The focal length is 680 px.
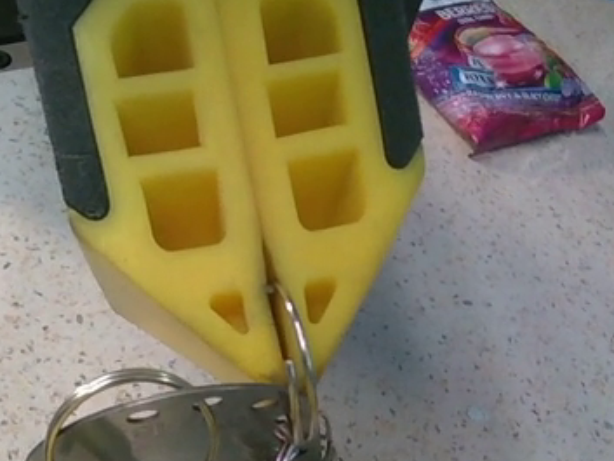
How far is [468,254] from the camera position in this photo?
0.37 m

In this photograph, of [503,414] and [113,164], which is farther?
[503,414]

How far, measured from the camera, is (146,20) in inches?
3.73

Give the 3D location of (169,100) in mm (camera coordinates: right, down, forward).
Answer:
(-19, -17, 93)

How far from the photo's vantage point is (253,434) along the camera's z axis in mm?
99

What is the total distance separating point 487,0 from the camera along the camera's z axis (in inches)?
20.44

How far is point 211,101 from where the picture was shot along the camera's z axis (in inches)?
3.68

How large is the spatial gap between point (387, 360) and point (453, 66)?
0.734 ft

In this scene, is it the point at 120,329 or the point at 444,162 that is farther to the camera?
the point at 444,162

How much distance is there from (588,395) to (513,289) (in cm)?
6.5

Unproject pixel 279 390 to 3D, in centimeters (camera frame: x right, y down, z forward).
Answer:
(-0.4, 2.2, 9.4)

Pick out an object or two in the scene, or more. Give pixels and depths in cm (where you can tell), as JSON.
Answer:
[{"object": "silvery split ring", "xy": [131, 437]}, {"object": "speckled beige table", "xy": [555, 333], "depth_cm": 35.2}]

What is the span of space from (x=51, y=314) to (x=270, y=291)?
192 mm

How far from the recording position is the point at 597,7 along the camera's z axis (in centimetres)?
67.3

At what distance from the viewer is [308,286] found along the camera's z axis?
0.315 feet

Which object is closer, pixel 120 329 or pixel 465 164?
pixel 120 329

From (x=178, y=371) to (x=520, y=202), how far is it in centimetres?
24.7

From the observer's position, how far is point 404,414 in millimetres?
286
